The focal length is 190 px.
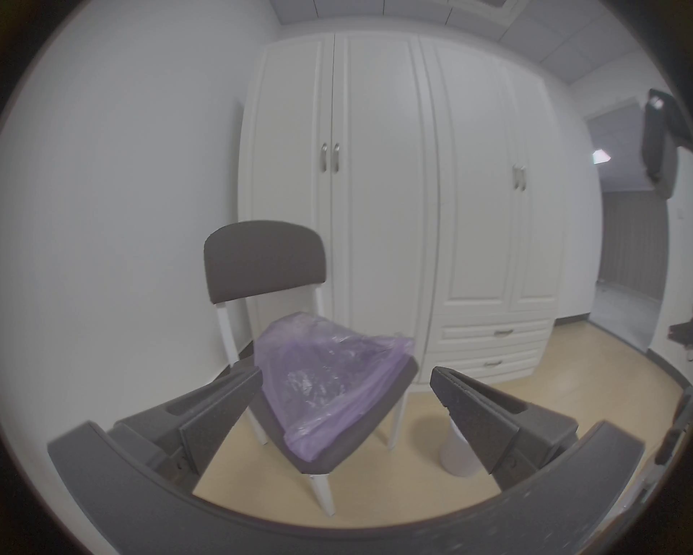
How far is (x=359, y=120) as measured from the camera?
22.61 inches

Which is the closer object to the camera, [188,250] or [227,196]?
[188,250]

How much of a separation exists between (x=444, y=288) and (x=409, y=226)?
28.4 cm

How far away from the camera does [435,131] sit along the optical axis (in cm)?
55.6

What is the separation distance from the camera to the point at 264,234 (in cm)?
48.9

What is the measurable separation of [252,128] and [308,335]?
0.85m

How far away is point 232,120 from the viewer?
70.4 cm

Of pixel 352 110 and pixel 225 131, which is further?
pixel 225 131

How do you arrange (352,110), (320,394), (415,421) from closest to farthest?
(320,394) < (352,110) < (415,421)

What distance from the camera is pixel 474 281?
0.67 meters

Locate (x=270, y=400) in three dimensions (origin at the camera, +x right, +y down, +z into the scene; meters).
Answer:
(-0.122, 0.198, 0.259)

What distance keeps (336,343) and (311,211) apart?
48.2 cm

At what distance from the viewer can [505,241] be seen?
2.042 feet

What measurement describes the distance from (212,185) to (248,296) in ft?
2.15

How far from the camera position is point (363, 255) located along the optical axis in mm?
689

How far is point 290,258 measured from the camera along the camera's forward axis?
1.802 ft

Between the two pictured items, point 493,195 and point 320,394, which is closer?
point 320,394

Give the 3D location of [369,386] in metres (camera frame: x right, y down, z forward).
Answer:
(0.042, 0.195, 0.309)

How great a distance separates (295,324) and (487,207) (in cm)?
79.9

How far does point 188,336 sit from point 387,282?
88.0 centimetres

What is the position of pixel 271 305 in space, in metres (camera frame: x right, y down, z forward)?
(-0.321, 0.115, 0.770)

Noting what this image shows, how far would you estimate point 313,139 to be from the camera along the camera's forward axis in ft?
1.98

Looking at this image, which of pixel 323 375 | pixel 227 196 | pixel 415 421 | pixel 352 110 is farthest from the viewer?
pixel 227 196
